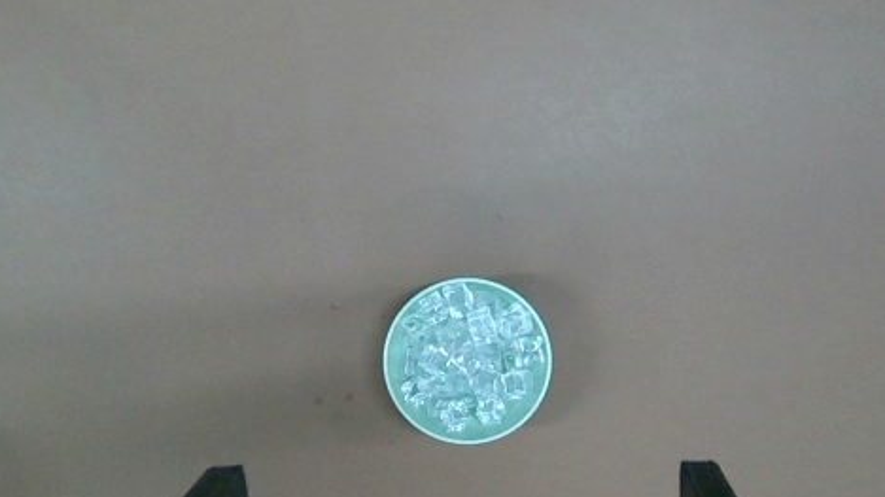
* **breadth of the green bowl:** 0.134 m
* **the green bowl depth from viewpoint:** 0.599 m
